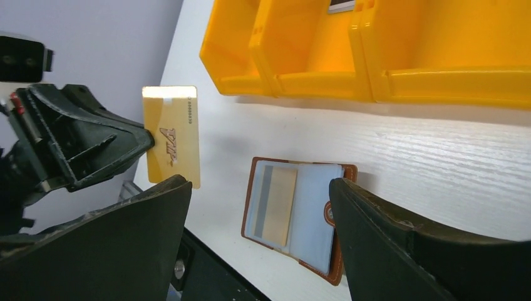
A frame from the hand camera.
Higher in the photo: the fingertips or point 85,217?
the fingertips
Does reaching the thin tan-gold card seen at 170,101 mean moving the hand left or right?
left
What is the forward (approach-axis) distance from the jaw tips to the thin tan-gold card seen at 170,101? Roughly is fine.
9 centimetres
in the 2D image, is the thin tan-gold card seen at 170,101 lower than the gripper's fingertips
no
